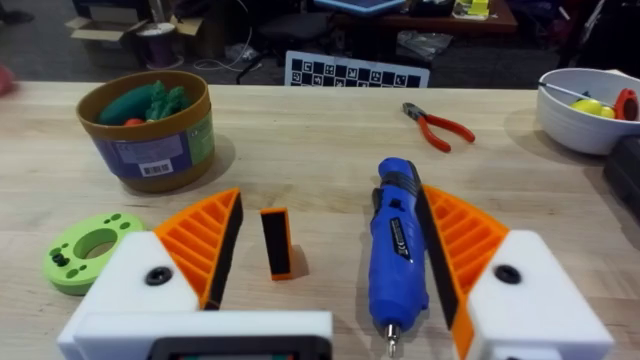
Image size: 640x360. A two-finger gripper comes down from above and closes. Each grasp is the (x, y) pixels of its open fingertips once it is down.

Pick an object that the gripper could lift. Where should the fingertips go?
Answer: [[246, 239], [308, 233]]

